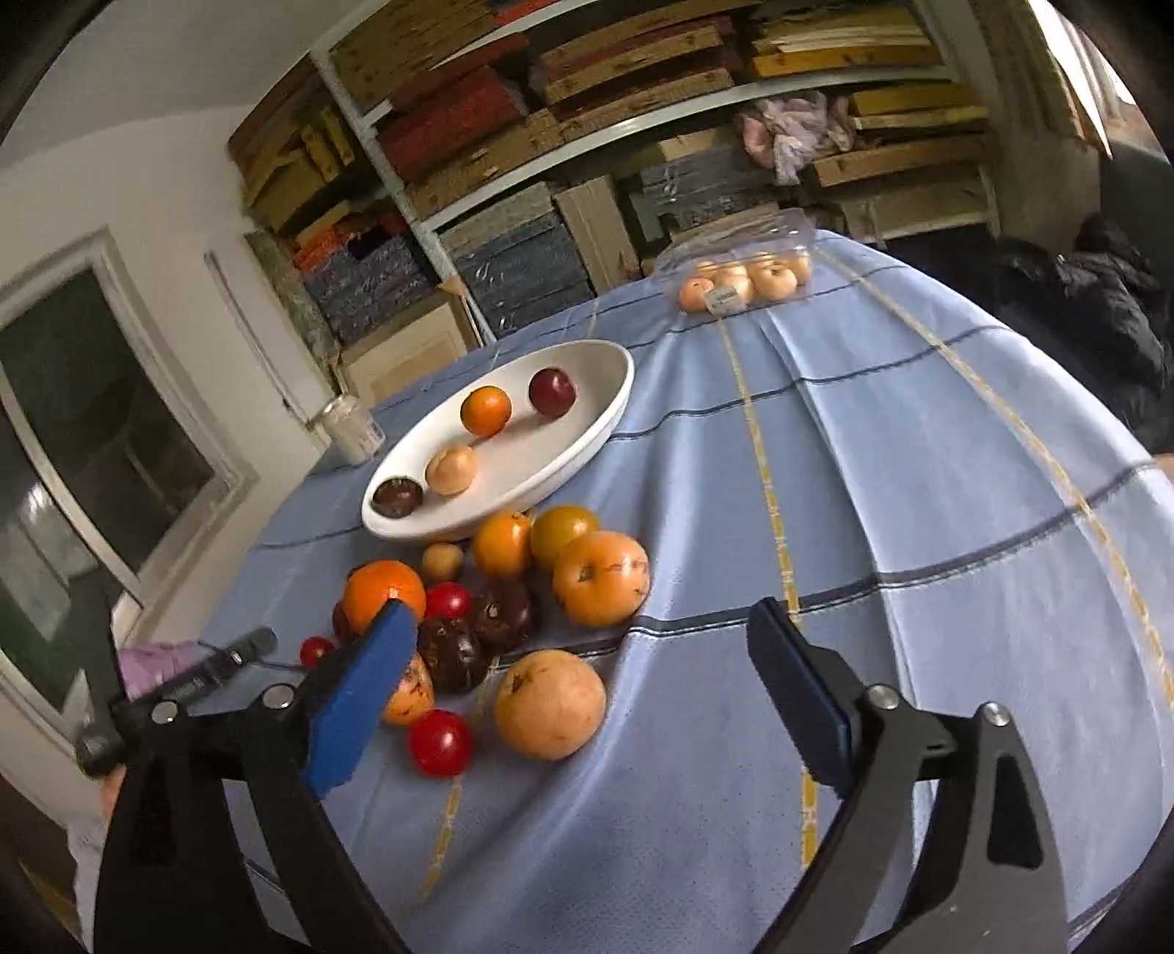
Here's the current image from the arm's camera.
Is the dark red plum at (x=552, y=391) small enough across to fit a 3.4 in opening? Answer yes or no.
yes
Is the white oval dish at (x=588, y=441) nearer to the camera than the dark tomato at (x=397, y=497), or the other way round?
the white oval dish
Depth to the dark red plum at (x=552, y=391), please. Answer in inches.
approx. 14.0 in
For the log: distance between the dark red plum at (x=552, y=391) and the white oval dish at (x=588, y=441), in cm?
approx. 10.4 cm
